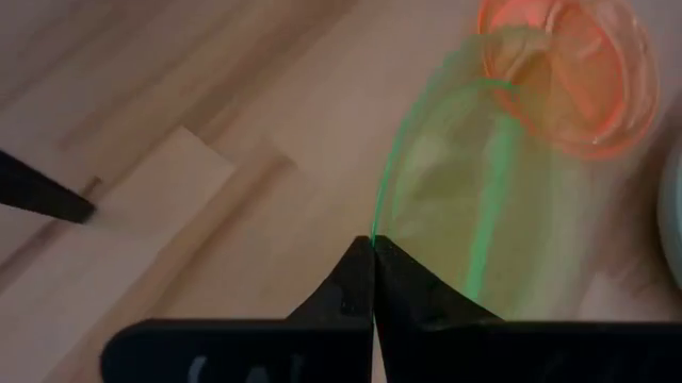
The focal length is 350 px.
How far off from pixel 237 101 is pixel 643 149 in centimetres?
32.4

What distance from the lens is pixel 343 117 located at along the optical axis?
0.231 metres

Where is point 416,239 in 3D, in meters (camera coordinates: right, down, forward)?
(0.048, 0.029, 0.226)

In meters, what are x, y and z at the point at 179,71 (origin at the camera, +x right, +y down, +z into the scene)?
(-0.101, -0.077, 0.212)

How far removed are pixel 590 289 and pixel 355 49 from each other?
242mm

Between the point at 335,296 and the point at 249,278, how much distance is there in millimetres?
143

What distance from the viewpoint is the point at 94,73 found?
0.201 metres

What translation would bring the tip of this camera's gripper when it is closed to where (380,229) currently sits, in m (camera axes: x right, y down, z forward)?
(0.014, 0.003, 0.112)

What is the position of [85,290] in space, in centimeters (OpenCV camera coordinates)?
(-13.4, 5.0, 17.8)

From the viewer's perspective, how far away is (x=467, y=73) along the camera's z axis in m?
0.256

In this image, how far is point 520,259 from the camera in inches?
9.47

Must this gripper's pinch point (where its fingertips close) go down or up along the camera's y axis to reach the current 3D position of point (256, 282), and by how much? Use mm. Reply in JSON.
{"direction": "down", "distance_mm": 31}

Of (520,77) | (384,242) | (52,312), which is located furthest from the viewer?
(520,77)

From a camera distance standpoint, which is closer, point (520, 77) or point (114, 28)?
point (114, 28)

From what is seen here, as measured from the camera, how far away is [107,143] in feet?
0.640

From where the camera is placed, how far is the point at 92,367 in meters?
0.173

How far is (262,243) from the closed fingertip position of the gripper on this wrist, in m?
0.110

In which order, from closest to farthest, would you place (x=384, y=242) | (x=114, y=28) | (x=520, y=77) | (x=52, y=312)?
(x=384, y=242) → (x=52, y=312) → (x=114, y=28) → (x=520, y=77)

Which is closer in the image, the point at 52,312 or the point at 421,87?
the point at 52,312

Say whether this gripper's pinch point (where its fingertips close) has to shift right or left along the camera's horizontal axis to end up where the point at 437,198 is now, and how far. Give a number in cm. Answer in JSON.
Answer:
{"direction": "right", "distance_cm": 5.4}

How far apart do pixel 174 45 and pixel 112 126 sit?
6.3 centimetres

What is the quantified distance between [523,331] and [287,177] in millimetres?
189

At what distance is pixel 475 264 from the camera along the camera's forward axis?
0.232 meters

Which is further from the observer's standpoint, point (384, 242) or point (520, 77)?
point (520, 77)

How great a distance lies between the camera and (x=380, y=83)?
0.794ft

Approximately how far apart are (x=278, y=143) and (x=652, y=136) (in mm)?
311

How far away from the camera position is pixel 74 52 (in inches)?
7.90
